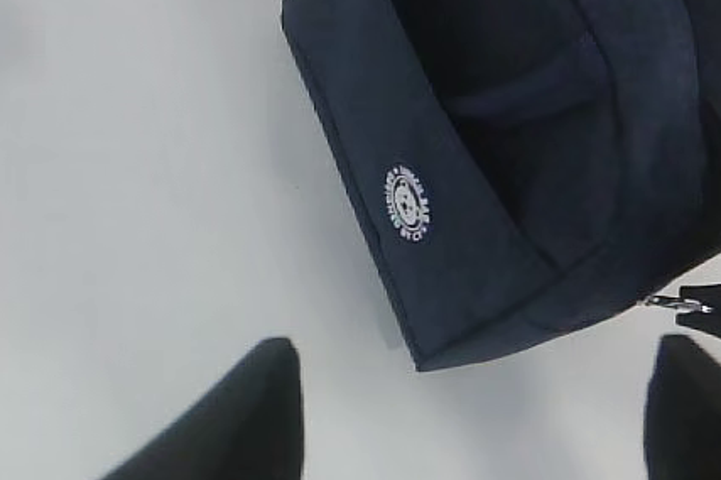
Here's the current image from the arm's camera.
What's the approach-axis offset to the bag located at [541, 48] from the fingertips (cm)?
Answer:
17.7 cm
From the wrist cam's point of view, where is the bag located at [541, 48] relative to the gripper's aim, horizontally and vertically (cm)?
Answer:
Right by 2.4 cm and up by 1.3 cm
